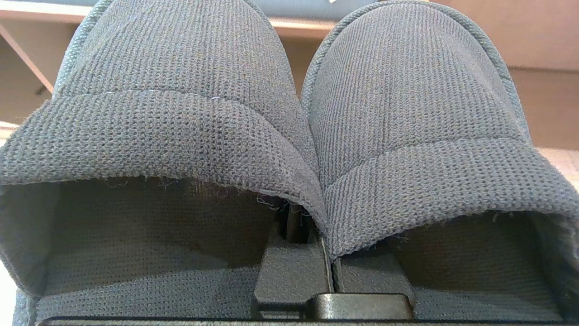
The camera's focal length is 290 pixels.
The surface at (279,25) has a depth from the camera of 517 millimeters.
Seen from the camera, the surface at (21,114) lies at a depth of 852 millimeters.
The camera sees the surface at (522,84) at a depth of 1021 millimeters.
